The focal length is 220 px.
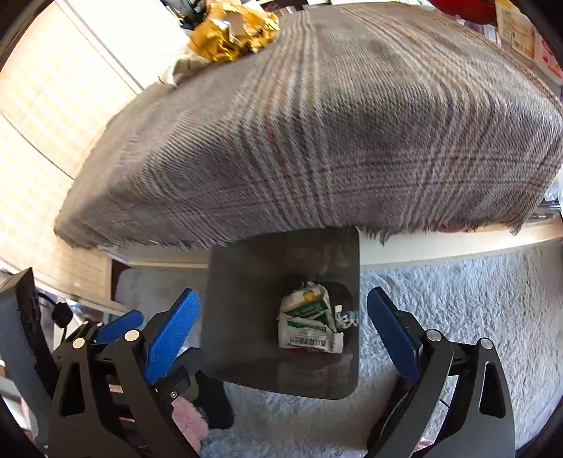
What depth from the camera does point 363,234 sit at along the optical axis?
218 millimetres

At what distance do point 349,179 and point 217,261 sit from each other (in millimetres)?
202

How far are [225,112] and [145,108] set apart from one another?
287 mm

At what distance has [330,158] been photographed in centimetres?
12.7

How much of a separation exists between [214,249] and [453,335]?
18.36 inches

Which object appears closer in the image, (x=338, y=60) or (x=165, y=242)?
(x=338, y=60)

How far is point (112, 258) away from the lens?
68.8 centimetres

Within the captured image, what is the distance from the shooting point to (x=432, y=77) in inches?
3.10

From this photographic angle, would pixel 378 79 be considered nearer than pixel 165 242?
Yes

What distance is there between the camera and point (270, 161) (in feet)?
0.44

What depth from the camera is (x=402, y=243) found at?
344mm

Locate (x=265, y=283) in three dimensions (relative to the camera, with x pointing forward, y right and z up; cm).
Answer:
(24.1, -1.8, -5.9)

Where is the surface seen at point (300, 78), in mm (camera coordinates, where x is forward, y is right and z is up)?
(117, 13, 102)

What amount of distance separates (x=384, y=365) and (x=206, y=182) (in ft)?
1.40

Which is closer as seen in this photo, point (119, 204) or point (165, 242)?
point (119, 204)

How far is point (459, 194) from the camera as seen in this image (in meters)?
0.13

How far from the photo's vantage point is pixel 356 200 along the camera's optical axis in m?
0.16
